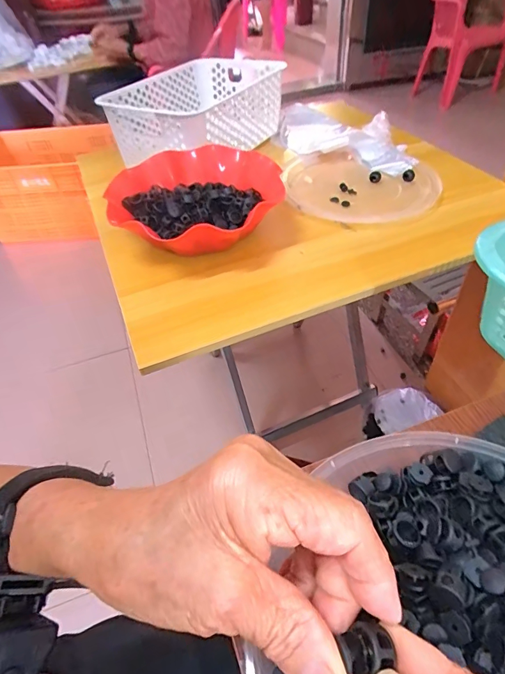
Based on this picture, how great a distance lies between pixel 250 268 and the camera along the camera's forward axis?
497 mm

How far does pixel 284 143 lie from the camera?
2.541ft

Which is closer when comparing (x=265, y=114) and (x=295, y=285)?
(x=295, y=285)

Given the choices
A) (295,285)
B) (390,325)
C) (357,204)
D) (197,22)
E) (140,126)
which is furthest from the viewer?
(197,22)

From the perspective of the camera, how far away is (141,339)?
1.383ft

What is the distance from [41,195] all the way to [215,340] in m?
1.391

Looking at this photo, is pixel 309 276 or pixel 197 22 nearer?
pixel 309 276

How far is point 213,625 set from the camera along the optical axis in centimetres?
12.9

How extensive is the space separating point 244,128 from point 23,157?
162.4cm

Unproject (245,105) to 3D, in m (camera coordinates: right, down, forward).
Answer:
(-0.012, -0.404, 0.689)

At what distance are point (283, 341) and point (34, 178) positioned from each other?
1.036 metres

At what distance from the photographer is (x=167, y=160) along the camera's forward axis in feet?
1.917

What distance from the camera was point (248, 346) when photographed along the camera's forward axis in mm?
1174

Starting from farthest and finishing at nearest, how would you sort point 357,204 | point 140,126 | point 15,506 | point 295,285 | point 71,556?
point 140,126 → point 357,204 → point 295,285 → point 15,506 → point 71,556

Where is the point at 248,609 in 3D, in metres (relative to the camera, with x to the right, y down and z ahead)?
(-0.001, 0.090, 0.130)

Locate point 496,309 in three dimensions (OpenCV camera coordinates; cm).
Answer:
(21.6, -2.4, 35.0)

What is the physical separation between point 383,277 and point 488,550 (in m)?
0.312

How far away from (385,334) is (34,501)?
110.4 centimetres

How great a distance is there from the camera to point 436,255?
0.487 m

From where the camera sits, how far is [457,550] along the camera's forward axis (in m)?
0.224

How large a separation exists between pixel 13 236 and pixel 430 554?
1.894 meters

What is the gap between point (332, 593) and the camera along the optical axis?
0.153 metres

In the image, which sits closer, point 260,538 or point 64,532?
point 260,538
